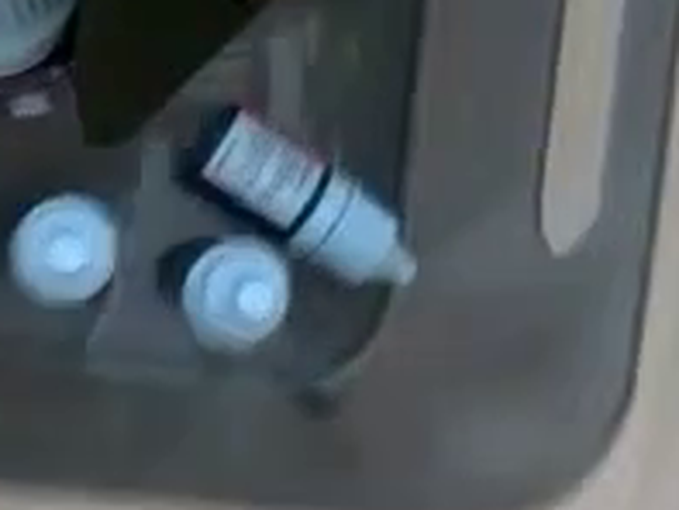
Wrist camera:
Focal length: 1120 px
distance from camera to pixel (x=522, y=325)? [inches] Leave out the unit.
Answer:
9.8
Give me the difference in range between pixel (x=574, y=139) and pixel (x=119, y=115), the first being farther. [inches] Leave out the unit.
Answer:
6.2
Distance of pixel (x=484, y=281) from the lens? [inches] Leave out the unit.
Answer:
9.7
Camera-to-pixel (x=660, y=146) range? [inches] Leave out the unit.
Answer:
10.0
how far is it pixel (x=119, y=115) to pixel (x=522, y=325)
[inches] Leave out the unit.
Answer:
6.6
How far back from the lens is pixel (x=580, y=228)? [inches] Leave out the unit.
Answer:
9.9
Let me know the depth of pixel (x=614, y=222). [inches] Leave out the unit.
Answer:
9.9
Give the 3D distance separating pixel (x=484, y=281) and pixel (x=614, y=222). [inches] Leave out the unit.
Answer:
1.2
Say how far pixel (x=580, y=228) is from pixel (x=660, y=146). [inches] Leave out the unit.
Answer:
1.0
